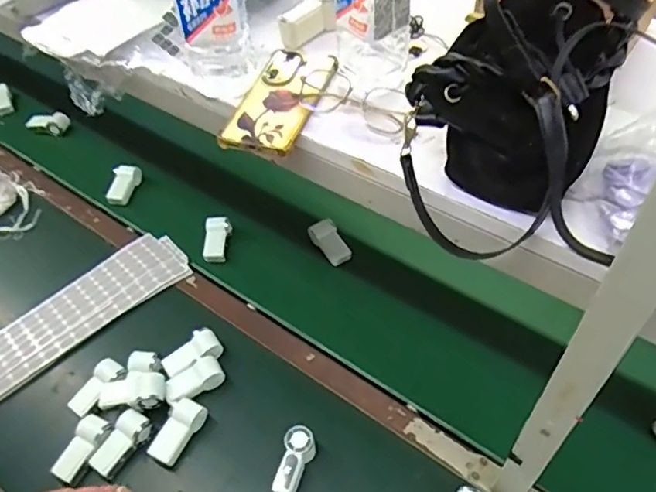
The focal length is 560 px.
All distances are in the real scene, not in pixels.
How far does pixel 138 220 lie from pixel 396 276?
0.575 m

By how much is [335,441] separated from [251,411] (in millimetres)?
143

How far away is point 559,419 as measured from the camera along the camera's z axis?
0.553 meters

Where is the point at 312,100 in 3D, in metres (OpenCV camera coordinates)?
(-0.016, -0.157, 0.602)

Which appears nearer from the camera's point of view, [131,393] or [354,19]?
[354,19]

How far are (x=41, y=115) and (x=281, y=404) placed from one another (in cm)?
105.8

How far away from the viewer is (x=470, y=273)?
104.5cm

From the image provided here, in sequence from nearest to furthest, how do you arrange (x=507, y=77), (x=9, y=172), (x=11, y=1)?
(x=507, y=77)
(x=11, y=1)
(x=9, y=172)

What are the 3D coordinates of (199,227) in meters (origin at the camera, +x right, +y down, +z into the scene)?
(-0.265, -0.038, 1.158)

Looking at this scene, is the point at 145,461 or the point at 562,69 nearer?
the point at 562,69

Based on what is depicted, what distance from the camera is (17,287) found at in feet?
3.729

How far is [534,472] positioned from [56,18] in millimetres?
853

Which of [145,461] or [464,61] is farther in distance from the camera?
[145,461]

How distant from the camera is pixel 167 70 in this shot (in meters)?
0.684

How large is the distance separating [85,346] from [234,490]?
394 mm

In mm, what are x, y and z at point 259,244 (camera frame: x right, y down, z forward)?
(-138, -4, 1126)

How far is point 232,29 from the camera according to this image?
0.567 m

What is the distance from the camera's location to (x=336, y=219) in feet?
3.642

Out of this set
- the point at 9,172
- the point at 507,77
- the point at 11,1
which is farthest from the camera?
the point at 9,172

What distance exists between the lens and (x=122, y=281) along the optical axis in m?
1.061

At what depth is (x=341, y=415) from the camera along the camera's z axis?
0.826m

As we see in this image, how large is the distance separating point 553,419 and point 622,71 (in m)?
0.373

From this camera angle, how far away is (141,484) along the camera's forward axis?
0.833 m
